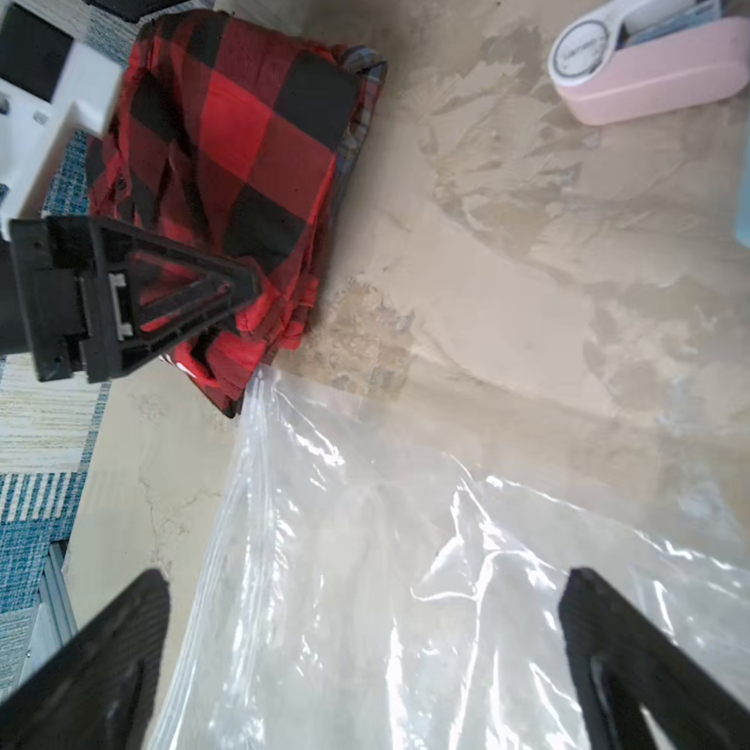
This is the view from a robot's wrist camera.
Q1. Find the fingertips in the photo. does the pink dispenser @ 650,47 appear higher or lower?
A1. higher

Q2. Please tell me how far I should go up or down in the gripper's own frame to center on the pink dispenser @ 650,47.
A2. up by 109 millimetres

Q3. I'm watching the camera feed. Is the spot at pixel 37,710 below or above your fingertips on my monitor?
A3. below

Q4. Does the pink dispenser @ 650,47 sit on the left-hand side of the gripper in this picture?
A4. no

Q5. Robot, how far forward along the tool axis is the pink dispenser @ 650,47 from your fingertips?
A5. roughly 133 millimetres

